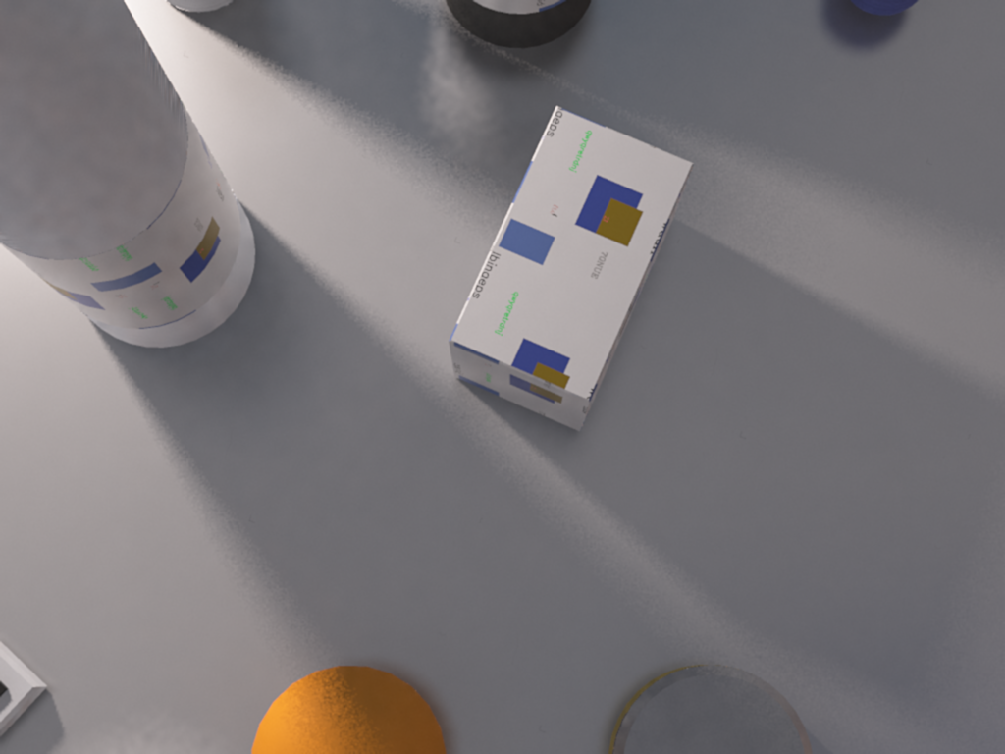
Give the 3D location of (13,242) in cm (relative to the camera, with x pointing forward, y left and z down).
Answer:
(53.9, 17.4, -4.8)

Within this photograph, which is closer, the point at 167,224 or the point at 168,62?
the point at 167,224

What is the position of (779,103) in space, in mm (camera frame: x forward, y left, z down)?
(728, -133, -131)

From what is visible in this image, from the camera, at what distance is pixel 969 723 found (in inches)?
26.52

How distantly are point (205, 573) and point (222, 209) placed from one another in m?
0.17

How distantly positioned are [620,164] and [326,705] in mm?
254

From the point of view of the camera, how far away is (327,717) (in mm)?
605

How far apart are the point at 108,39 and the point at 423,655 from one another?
32.0 cm

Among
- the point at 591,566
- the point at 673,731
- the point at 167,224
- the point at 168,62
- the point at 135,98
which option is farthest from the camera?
the point at 168,62

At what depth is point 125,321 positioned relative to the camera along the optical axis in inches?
25.70

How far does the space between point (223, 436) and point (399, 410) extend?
0.08 m

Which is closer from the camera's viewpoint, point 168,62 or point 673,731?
point 673,731

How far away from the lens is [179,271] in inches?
24.17

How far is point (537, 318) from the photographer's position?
0.63 m

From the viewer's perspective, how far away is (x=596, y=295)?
2.061 feet

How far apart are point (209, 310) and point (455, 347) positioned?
12.4 centimetres

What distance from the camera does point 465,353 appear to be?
2.087ft

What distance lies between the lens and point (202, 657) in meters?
0.68

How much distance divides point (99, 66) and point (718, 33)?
0.36 meters

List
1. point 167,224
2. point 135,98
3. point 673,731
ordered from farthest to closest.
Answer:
point 673,731, point 167,224, point 135,98

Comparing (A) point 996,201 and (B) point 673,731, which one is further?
(A) point 996,201

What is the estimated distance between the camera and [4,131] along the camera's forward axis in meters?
0.46

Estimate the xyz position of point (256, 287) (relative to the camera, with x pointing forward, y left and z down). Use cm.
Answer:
(71.1, 11.5, -4.2)
